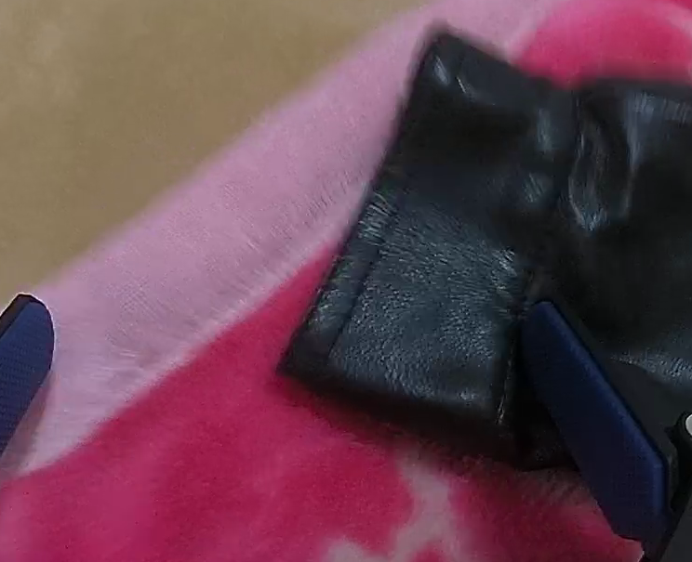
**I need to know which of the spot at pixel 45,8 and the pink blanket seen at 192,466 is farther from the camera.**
The spot at pixel 45,8.

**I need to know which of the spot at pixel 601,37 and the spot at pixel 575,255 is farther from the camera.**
The spot at pixel 601,37.

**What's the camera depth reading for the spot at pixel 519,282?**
Close to 129 mm.

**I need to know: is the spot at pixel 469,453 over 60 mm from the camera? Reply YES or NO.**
YES

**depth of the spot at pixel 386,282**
Close to 127 mm.

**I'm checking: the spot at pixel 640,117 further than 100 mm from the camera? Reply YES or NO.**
YES

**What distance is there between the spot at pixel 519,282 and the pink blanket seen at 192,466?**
approx 83 mm

